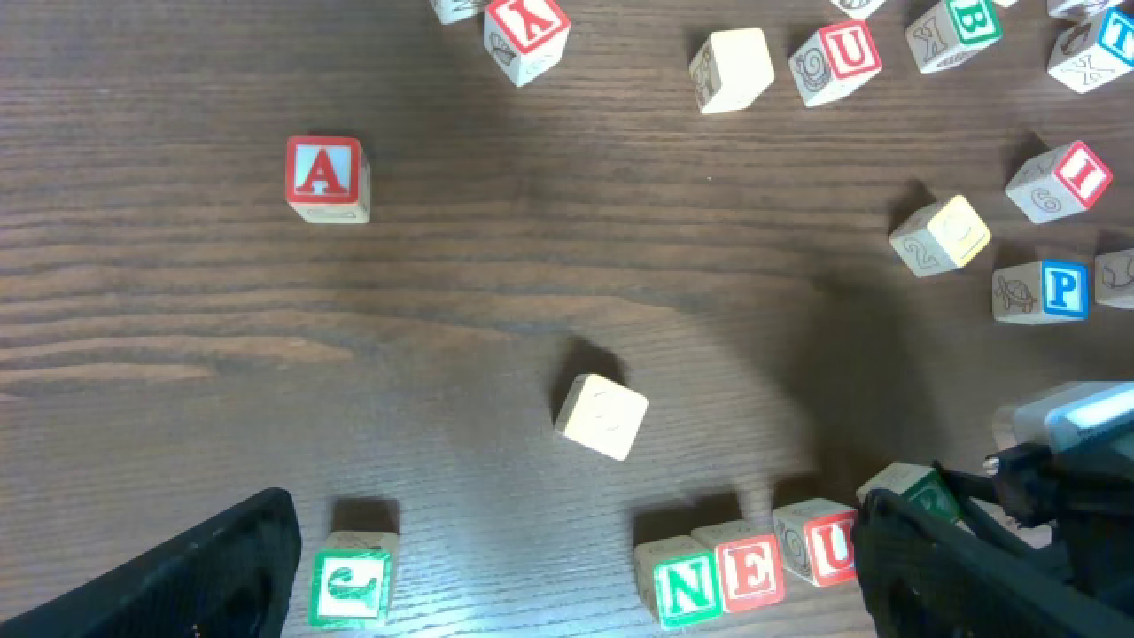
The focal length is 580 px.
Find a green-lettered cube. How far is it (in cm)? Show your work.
Pixel: (357, 559)
Edges: (312, 576), (392, 585)
Apparent size = √((392 − 312)² + (585 − 576)²) = 81 px
Real size ≈ 3.1 cm
Depth = focal length × real size / apparent size = 580 × 3.1 / 81 = 22.2 cm
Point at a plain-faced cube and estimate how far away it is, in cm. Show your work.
Pixel: (730, 68)
Edges: (693, 78), (769, 62)
Apparent size = √((769 − 693)² + (78 − 62)²) = 78 px
Real size ≈ 3.9 cm
Depth = focal length × real size / apparent size = 580 × 3.9 / 78 = 29.0 cm
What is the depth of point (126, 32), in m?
0.267
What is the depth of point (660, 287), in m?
0.299
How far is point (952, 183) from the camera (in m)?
0.340
